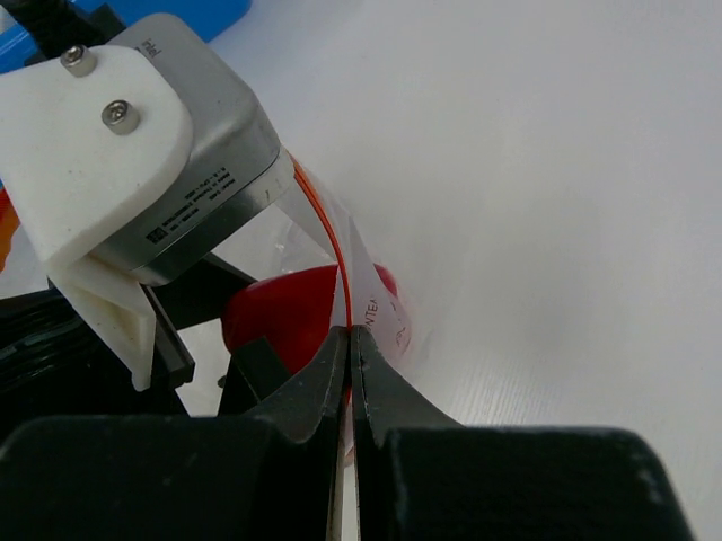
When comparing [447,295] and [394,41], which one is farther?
[394,41]

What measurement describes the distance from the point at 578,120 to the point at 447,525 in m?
0.416

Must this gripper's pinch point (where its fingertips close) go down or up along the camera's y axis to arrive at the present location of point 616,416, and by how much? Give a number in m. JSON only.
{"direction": "down", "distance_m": 0.086}

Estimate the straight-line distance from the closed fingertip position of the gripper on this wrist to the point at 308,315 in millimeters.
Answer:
53

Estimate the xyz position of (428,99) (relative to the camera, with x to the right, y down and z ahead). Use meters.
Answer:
(0.059, -0.155, 0.390)

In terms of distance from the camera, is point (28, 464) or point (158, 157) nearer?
point (28, 464)

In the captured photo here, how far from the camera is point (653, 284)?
1.124 feet

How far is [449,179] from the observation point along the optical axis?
0.374m

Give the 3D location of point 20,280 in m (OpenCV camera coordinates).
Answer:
(-0.304, 0.005, 0.390)

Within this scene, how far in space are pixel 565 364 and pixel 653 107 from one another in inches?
9.12

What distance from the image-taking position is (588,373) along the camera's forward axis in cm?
33.5

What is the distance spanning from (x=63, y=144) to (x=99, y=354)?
0.223 feet

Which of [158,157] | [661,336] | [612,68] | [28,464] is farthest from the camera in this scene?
[612,68]

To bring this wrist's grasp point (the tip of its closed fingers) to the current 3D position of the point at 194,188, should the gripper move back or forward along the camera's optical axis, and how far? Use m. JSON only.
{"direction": "back", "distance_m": 0.067}

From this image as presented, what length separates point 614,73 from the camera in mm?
379

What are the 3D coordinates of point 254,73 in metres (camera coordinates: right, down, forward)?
(-0.100, -0.188, 0.410)

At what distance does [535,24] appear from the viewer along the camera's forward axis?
0.395m

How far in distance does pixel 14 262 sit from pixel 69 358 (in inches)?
14.40

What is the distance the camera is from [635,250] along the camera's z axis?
0.349 m

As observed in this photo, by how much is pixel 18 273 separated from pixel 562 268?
0.469 metres

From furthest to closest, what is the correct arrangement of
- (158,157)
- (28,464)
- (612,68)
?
1. (612,68)
2. (158,157)
3. (28,464)

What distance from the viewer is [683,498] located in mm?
313

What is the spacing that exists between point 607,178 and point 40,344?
0.392m

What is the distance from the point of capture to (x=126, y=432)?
0.033m

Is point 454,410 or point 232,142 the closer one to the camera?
point 232,142

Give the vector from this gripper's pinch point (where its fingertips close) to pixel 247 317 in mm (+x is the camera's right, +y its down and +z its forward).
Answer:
(-48, 0, 54)

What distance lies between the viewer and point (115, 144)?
0.240ft
